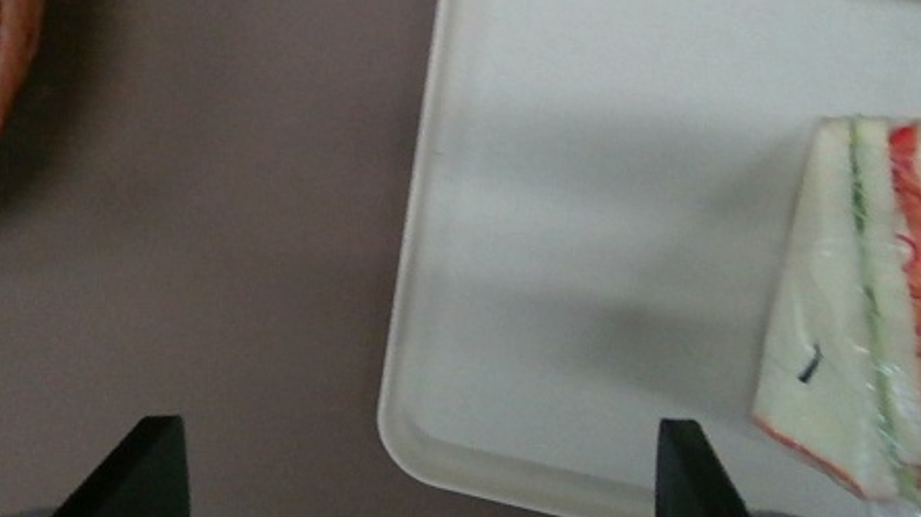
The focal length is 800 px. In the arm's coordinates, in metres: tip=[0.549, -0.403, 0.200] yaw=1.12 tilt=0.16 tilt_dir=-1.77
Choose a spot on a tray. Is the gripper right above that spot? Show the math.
Tray: pixel (627, 99)
Where the gripper would land: (524, 199)
Offset right in the picture ≈ 0.044 m
Offset up in the picture ≈ 0.045 m
Picture right, in the arm's axes = (cos(yaw), sin(yaw)) = (cos(1.12), sin(1.12)) = (0.436, 0.900)
Picture up, in the arm's axes = (-sin(yaw), cos(yaw)) = (-0.900, 0.436)
Move = offset right × picture right + offset up × picture up = 0.044 × (0.436, 0.900) + 0.045 × (-0.900, 0.436) = (-0.021, 0.059) m
New position = tip + move = (0.549, -0.403) + (-0.021, 0.059) = (0.528, -0.344) m
Length of the move = √((-0.021)² + 0.059²) = 0.063 m
Lined up (within 0.02 m)? 0.063 ≥ 0.02, so no
